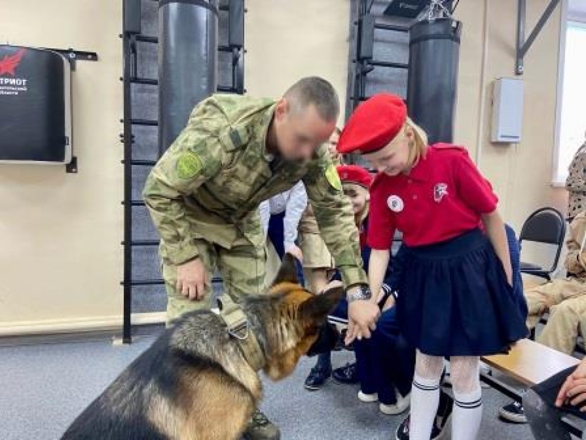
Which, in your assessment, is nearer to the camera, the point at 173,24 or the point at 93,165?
the point at 173,24

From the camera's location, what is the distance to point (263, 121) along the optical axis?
1.45m

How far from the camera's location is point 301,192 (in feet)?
7.98

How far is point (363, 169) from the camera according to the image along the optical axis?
2.45 meters

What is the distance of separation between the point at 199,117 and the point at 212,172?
0.21 metres

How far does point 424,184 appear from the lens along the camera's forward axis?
1392 millimetres

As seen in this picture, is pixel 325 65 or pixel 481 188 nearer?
pixel 481 188

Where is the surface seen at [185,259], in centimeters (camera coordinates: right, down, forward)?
(-35, 13, 143)

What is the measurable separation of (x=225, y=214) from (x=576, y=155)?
3.14 metres

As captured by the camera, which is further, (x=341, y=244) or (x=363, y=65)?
(x=363, y=65)

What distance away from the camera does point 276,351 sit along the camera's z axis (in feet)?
4.02

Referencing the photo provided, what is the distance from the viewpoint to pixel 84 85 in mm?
3050

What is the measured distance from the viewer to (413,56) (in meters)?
3.28

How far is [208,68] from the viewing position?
2597mm

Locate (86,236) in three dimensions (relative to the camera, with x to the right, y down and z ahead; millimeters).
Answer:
(-1480, 121, 3159)

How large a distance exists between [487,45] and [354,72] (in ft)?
4.45

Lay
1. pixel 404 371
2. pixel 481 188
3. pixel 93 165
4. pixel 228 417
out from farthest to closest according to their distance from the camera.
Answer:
pixel 93 165 > pixel 404 371 > pixel 481 188 > pixel 228 417

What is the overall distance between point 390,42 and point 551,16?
1646 millimetres

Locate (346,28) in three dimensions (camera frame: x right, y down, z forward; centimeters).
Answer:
(43, -154, 355)

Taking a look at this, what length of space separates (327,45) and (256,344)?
293cm

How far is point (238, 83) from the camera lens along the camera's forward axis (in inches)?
124

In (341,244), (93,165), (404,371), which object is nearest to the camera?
(341,244)

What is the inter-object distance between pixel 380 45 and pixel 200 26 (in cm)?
169
